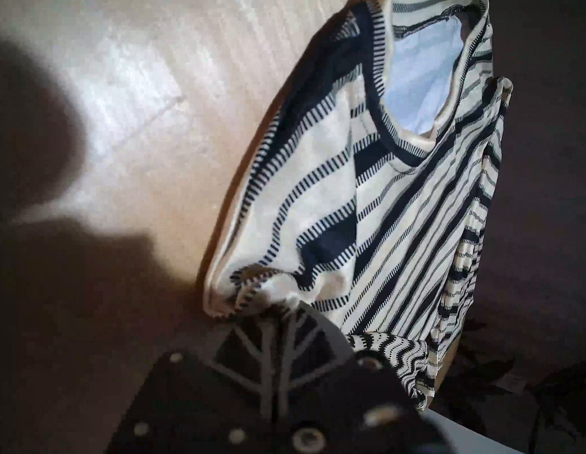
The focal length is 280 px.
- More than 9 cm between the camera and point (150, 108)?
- No
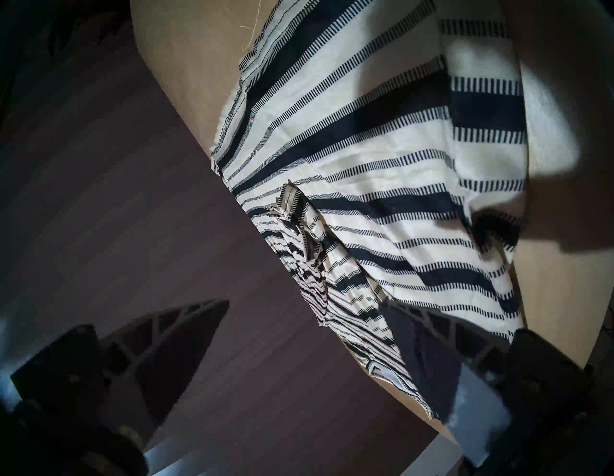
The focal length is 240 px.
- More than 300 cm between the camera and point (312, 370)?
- No
